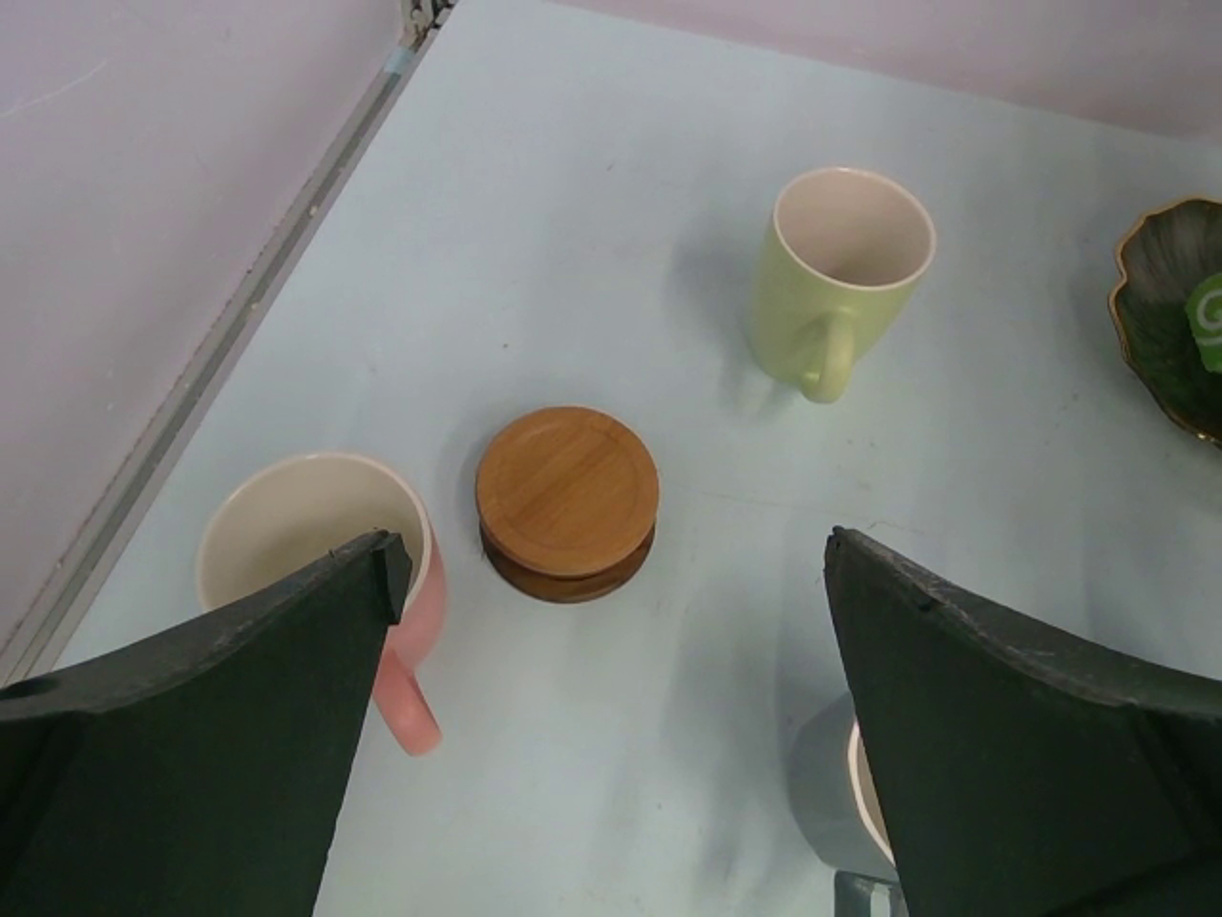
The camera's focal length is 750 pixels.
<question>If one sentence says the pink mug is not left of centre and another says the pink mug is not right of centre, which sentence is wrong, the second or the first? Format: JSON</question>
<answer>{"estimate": "the first"}</answer>
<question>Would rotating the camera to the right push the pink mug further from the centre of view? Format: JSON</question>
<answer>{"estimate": "yes"}</answer>
